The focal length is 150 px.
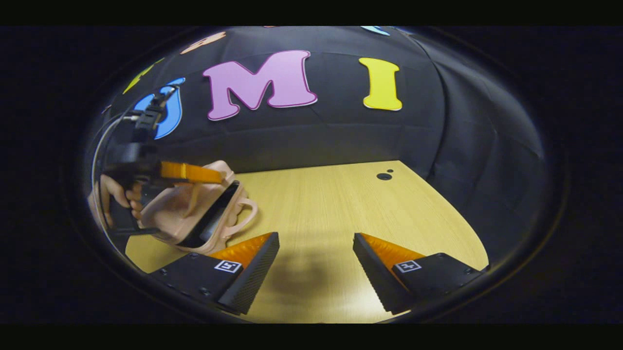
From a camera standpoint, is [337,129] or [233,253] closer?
[233,253]

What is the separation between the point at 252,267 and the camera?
0.077 m

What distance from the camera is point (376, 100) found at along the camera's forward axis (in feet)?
1.267

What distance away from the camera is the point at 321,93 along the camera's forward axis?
36.6 centimetres

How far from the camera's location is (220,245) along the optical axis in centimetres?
24.9

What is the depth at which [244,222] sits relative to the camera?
300mm

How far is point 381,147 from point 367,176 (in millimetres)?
174

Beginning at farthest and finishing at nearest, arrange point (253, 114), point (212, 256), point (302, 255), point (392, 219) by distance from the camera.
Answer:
1. point (253, 114)
2. point (392, 219)
3. point (302, 255)
4. point (212, 256)

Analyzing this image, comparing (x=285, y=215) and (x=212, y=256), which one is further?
(x=285, y=215)

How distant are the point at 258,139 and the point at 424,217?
59.8cm

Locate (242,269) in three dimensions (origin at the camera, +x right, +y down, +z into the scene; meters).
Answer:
(-0.044, 0.060, 0.071)

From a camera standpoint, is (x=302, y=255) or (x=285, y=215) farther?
(x=285, y=215)

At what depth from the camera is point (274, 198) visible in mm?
443

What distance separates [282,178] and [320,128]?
0.808 feet

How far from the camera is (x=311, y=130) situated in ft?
1.538

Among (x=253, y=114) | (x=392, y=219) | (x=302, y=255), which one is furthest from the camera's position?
(x=253, y=114)

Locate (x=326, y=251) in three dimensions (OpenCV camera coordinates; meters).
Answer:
(0.031, 0.150, 0.275)

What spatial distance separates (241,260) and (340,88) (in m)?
0.519

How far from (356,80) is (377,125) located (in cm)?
21.4

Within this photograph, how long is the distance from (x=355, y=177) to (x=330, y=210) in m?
0.189

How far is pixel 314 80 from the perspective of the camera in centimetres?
32.9

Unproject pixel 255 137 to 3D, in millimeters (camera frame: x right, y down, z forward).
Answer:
(-199, -197, 464)

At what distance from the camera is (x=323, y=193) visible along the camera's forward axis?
443mm
